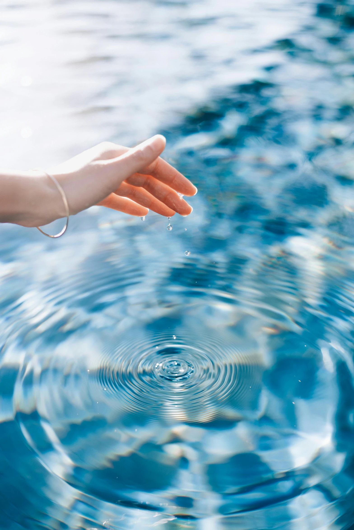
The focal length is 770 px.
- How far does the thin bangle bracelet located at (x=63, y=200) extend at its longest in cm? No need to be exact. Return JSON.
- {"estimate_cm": 6}
